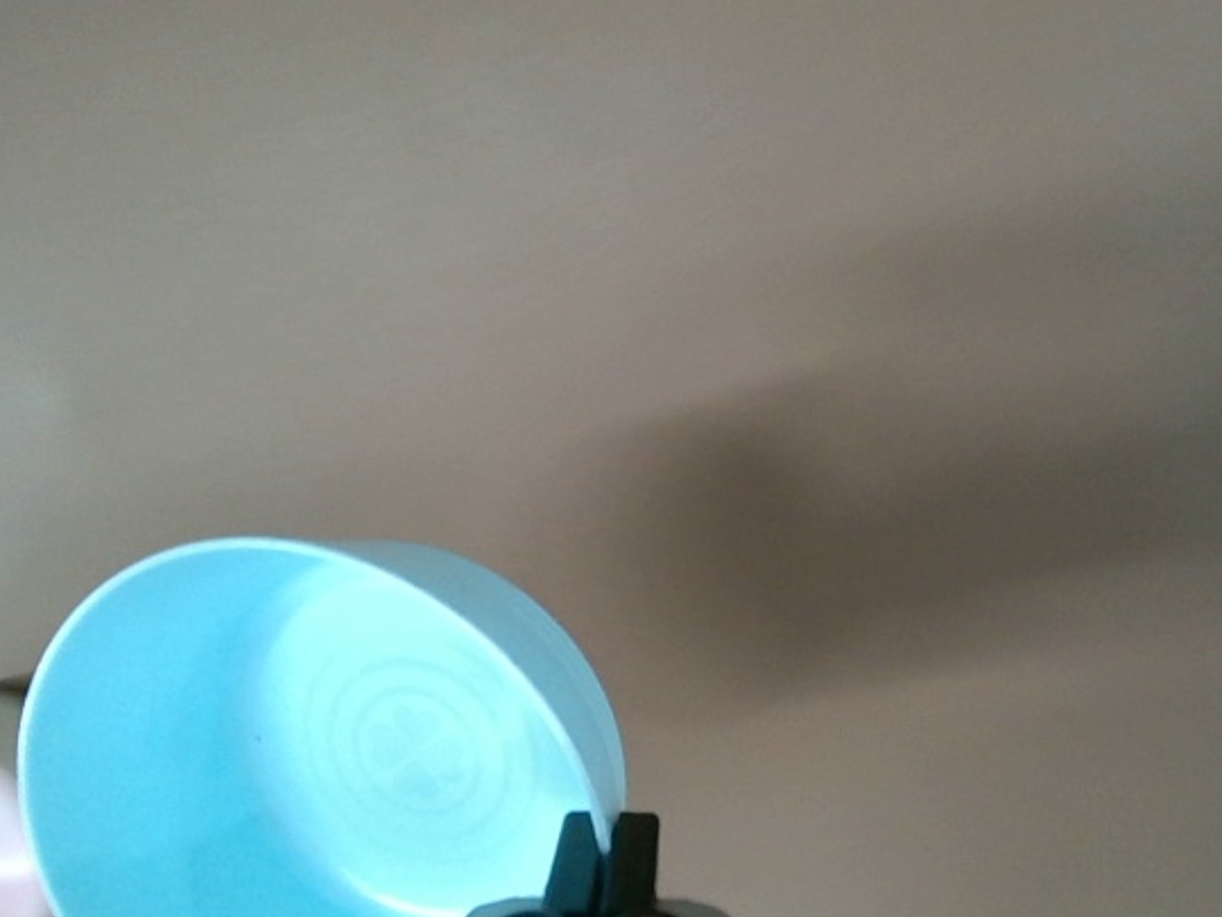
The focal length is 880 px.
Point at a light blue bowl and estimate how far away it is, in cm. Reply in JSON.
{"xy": [293, 746], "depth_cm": 20.0}
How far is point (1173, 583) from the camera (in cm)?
31.4
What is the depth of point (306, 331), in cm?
32.6
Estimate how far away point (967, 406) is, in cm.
30.1
